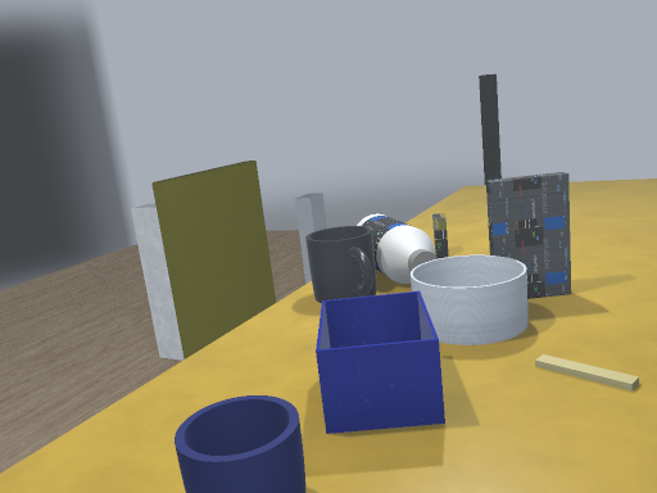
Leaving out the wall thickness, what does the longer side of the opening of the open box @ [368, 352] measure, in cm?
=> 9.6
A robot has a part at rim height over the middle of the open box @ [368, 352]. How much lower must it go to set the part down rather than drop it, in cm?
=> 5.7
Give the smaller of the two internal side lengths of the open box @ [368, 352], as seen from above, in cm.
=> 7.4
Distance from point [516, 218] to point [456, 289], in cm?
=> 12.8
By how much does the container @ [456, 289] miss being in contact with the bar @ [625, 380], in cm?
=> 4.8
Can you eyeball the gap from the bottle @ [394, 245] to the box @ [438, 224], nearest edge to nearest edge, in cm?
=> 3.8
